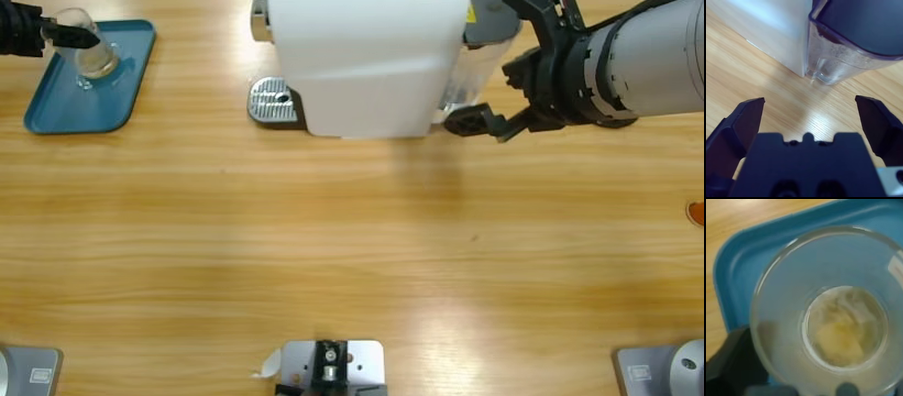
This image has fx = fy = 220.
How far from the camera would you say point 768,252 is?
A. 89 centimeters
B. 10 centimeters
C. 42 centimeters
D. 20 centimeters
D.
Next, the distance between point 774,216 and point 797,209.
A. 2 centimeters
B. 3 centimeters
A.
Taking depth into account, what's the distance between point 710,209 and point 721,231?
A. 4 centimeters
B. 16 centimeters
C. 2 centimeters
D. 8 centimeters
C.
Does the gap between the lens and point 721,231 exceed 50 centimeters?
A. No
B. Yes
A.
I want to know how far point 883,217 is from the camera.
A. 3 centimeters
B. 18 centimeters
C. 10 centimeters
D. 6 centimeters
B.
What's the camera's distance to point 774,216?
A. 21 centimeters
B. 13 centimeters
A.
